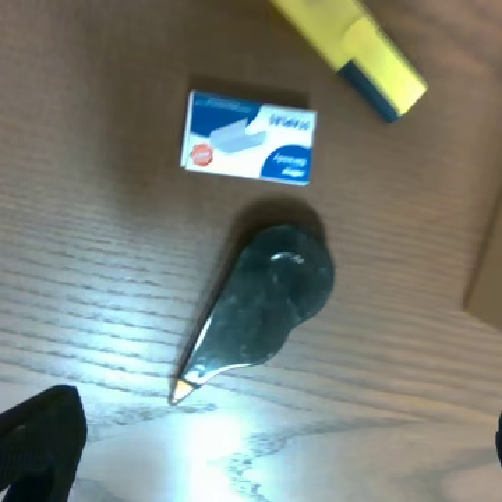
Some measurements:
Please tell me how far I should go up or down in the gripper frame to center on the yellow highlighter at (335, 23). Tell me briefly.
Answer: The gripper should go 75 millimeters up.
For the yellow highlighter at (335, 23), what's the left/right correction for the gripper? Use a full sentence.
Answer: The side-to-side move that centers the gripper on the yellow highlighter at (335, 23) is 20 millimeters to the right.
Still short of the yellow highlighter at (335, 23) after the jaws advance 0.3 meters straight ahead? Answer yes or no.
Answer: No.
